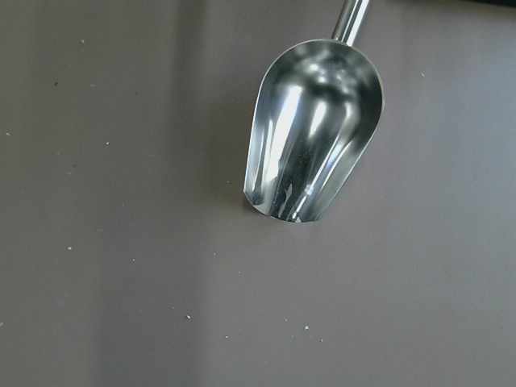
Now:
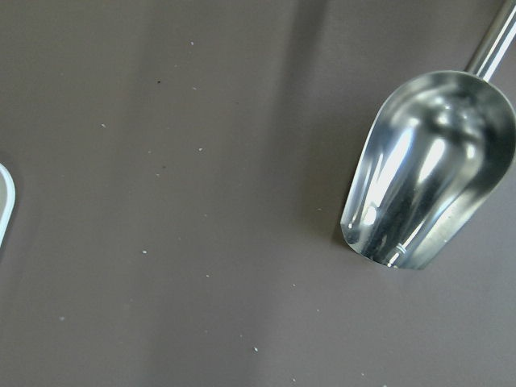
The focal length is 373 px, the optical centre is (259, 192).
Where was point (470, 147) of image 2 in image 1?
[348, 104]
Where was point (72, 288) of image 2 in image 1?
[5, 293]
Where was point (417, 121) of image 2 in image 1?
[299, 86]
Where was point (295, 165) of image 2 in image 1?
[199, 145]
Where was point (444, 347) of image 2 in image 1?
[353, 284]
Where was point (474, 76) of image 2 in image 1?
[339, 42]
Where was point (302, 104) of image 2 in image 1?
[198, 86]
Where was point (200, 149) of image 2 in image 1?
[107, 143]
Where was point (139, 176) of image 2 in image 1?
[52, 177]
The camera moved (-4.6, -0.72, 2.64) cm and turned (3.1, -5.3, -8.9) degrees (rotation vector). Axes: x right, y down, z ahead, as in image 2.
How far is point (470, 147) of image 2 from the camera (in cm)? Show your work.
Match in image 1: (348, 104)
Lens distortion: small
Without the rotation = (348, 104) rotated by (-3.1, 5.3, 8.9) degrees = (396, 141)
Disparity in x = 396 - 470 = -74 px
Pixels from centre = 396 - 259 = 137 px
Depth = (focal length * move right - pixels from centre * move ahead) / disparity = (373 * (-4.6) - 137 * 2.64) / (-74) = (-1715.8 - 361.68) / (-74) = -2077.48 / (-74) = 28.1 cm
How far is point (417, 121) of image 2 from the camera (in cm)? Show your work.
Match in image 1: (299, 86)
Lens distortion: small
Without the rotation = (299, 86) rotated by (-3.1, 5.3, 8.9) degrees = (348, 116)
Disparity in x = 348 - 417 = -69 px
Pixels from centre = 348 - 259 = 89 px
Depth = (focal length * move right - pixels from centre * move ahead) / disparity = (373 * (-4.6) - 89 * 2.64) / (-69) = (-1715.8 - 234.96) / (-69) = -1950.76 / (-69) = 28.3 cm
